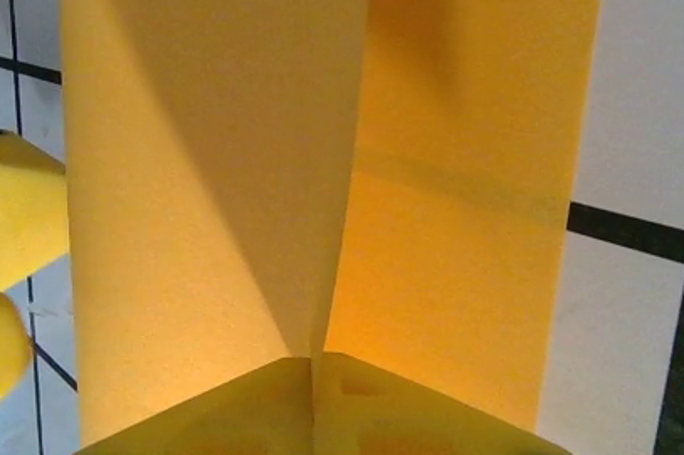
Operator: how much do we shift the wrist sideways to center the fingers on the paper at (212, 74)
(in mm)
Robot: 15 mm left.
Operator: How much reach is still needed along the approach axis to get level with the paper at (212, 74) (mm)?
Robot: 27 mm.
